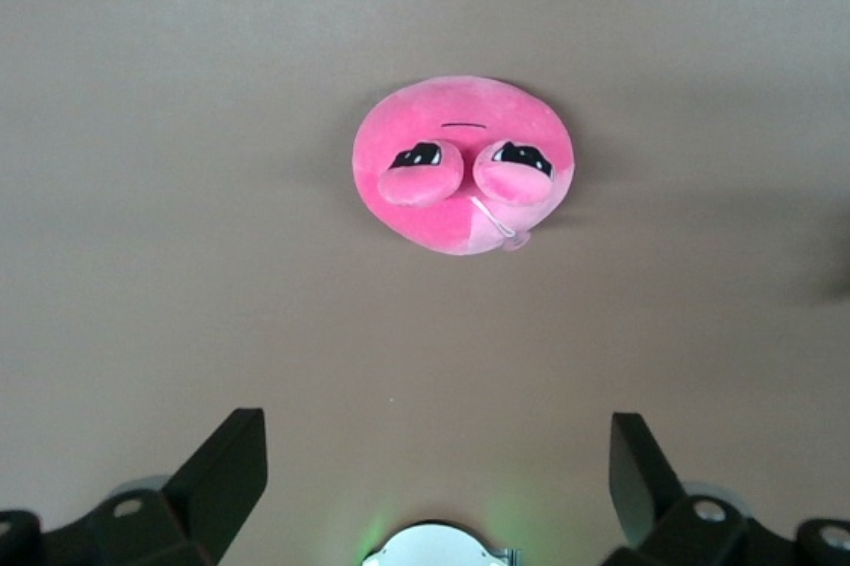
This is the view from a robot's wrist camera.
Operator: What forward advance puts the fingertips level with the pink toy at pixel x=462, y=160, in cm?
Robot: Around 27.7 centimeters
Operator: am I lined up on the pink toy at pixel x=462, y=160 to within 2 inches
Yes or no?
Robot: No
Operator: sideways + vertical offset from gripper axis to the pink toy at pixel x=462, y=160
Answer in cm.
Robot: 0.1 centimeters to the right, 8.8 centimeters up
